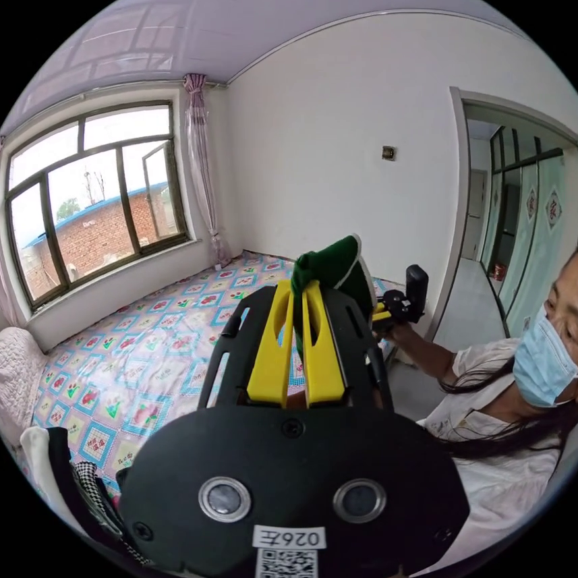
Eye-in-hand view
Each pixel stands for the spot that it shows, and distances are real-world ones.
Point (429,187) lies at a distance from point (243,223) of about 2.2 meters.
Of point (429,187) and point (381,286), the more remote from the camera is point (381,286).
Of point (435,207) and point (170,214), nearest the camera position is point (435,207).
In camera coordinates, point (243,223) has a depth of 2.4 meters.
